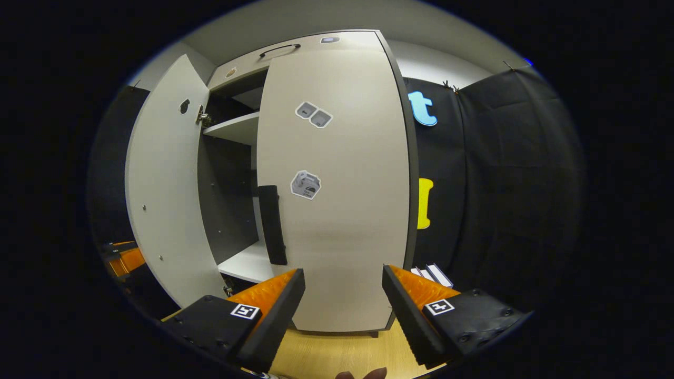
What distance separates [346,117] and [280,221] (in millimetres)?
219

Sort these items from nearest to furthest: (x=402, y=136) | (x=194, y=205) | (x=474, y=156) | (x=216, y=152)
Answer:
(x=402, y=136) < (x=194, y=205) < (x=216, y=152) < (x=474, y=156)

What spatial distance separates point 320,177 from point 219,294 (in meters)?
0.514

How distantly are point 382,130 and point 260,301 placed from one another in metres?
0.273

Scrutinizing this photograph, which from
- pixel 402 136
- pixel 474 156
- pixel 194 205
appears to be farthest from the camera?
pixel 474 156

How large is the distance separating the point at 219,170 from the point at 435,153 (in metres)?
1.004

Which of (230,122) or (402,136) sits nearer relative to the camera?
(402,136)

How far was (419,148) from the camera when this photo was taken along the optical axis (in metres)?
0.818

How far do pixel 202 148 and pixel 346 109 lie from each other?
398 mm

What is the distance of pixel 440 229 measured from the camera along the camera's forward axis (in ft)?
2.763

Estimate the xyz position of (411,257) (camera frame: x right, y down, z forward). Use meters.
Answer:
(0.127, 0.126, 0.254)

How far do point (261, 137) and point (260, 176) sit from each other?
77 mm

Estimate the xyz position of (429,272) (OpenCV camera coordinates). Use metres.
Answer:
(0.324, 0.318, 0.471)

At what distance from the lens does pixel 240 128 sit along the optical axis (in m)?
0.362

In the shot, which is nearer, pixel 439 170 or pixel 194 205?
pixel 194 205

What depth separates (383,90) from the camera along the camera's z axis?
22.9 centimetres

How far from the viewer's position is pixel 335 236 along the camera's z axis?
0.856ft

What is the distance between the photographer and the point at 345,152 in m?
0.245

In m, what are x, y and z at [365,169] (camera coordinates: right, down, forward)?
(0.040, -0.041, 0.245)

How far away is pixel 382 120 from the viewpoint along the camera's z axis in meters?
0.235

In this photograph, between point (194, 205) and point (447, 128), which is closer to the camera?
point (194, 205)

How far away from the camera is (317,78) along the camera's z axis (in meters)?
0.235

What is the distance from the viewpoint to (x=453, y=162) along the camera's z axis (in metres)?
0.797
